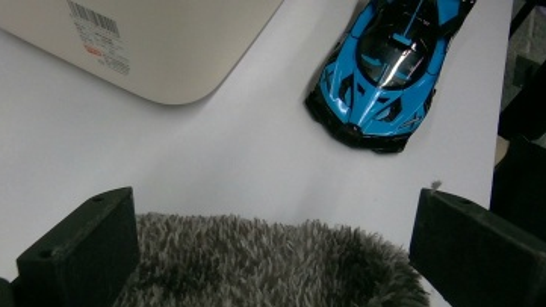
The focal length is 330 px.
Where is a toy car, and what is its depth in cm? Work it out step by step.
Pixel: (368, 102)
Endpoints: (342, 37), (435, 84)
Size in pixels = √((435 - 342)² + (84 - 37)²) = 104 px
Actual size ≈ 6.5 cm
Depth = focal length · actual size / size in pixels = 330 · 6.5 / 104 = 20.6 cm
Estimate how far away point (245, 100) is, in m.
0.209
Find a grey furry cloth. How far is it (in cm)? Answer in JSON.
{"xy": [248, 291], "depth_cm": 10.6}
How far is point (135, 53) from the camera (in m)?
0.155
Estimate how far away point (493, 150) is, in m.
0.214
